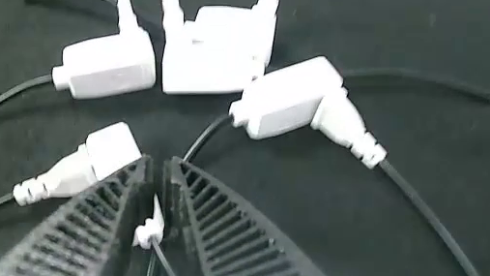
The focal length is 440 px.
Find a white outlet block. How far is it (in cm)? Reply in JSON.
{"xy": [213, 51], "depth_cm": 23.2}
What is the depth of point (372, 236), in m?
0.190
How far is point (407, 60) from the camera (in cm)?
24.8
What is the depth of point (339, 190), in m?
0.204
